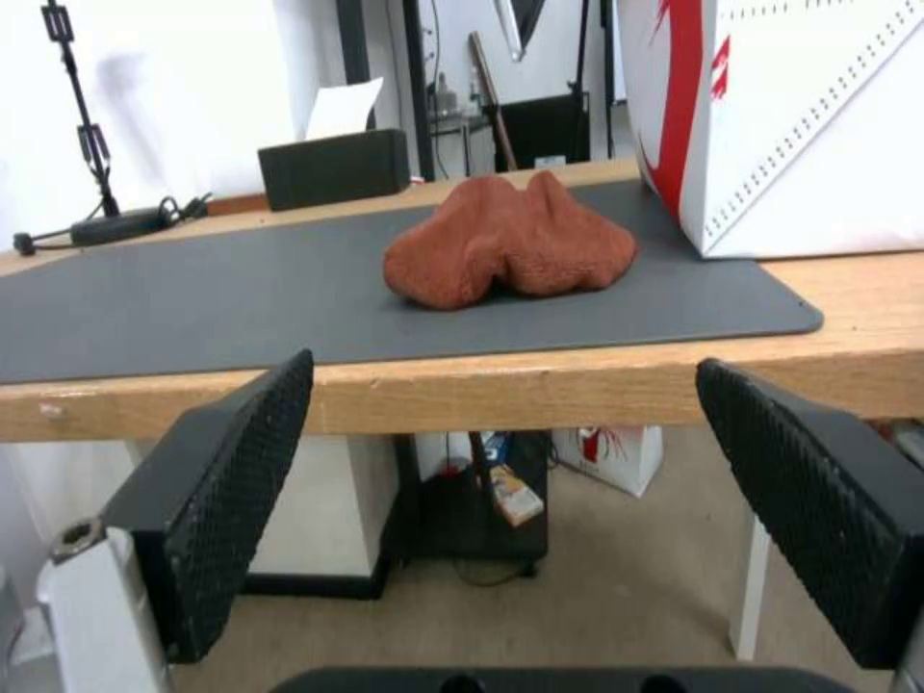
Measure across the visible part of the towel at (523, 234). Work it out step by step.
Actual size ≈ 13.3 cm
Edges: (385, 254), (615, 222)
Apparent size = √((615 − 385)² + (254 − 222)²) = 232 px
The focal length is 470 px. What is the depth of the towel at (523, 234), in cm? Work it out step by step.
Depth = focal length × actual size ÷ apparent size = 470 × 13.3 ÷ 232 = 26.9 cm
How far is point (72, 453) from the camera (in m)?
1.171
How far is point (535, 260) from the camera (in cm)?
24.8
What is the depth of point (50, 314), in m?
0.392
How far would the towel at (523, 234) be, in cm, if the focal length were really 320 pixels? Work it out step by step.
Depth = focal length × actual size ÷ apparent size = 320 × 13.3 ÷ 232 = 18.3 cm
